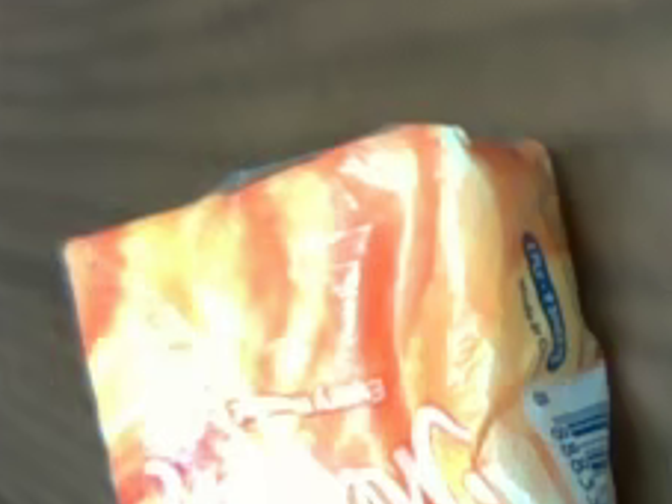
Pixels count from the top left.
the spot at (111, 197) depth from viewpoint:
7.0 inches
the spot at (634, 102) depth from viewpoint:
4.2 inches
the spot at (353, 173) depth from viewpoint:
4.0 inches
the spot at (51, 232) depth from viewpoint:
7.5 inches
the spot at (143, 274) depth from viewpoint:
4.6 inches
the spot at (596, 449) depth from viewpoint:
3.7 inches
